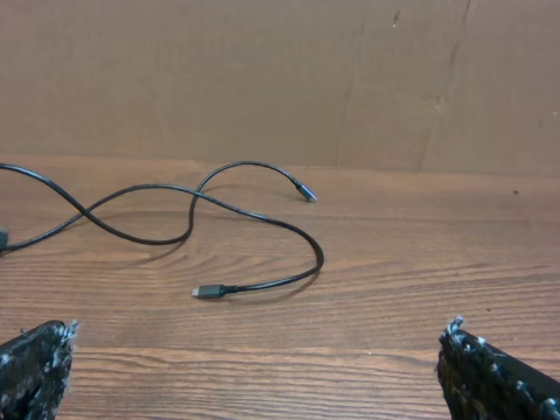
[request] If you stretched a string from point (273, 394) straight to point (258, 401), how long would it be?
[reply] Roughly 0.5 inches.
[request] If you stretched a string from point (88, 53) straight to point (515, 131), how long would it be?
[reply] Roughly 26.3 inches.
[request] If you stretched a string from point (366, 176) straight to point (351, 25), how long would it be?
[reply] Roughly 8.7 inches.
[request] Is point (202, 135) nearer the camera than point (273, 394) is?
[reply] No.
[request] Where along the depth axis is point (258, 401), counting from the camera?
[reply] 10.3 inches from the camera.
